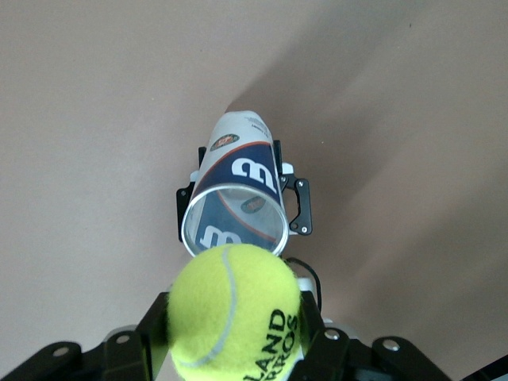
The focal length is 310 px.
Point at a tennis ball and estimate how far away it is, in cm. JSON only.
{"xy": [233, 303], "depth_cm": 12.5}
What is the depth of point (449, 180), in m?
0.438
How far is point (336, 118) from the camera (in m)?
0.392
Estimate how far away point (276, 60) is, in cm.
35.7
